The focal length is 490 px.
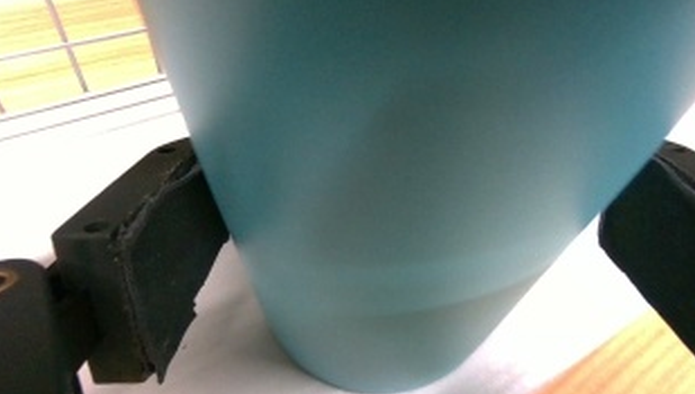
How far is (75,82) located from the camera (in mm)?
202

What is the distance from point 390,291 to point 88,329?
4.3 centimetres

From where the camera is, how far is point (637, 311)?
14.0 cm

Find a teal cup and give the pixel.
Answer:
[412,131]

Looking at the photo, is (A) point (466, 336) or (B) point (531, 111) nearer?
(B) point (531, 111)

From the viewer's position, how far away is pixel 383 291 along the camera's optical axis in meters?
0.066

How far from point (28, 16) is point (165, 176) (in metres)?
0.205

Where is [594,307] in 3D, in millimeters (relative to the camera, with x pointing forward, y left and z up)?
(138, -72, -32)

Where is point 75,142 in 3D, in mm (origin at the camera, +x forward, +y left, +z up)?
(162, 87, 18)

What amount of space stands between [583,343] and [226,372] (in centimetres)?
9.5

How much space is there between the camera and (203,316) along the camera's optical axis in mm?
133

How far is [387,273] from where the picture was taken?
6.2cm

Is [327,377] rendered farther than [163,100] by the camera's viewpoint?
No

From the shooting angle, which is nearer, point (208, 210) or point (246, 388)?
point (208, 210)

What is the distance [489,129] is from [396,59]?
11mm

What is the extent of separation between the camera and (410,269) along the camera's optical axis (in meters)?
0.060

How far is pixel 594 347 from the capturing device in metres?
0.132

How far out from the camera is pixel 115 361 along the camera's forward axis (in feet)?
0.247
